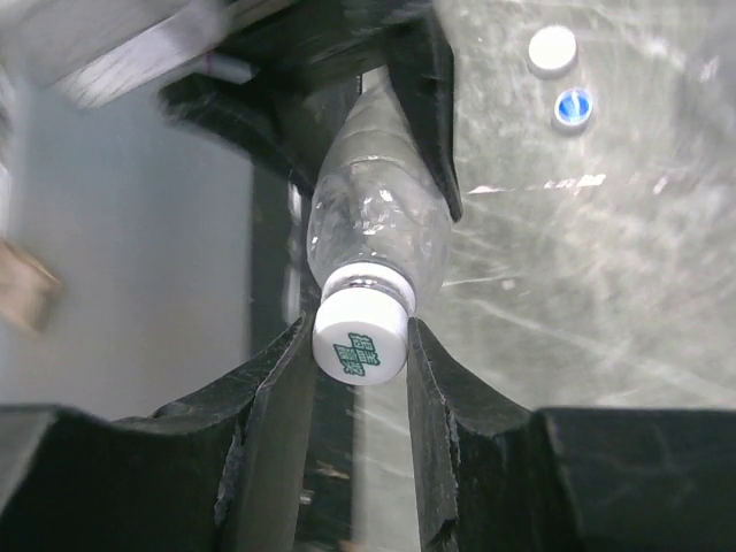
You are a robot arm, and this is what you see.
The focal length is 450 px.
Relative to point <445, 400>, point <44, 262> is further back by 18 inches.
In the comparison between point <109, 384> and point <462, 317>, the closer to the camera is point <462, 317>.
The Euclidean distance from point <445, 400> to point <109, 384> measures 20 inches.
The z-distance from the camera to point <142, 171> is 20 inches.
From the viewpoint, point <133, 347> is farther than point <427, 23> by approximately 14 inches.
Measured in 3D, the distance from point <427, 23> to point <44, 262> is 24 inches.
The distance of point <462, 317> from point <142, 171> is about 16 inches.
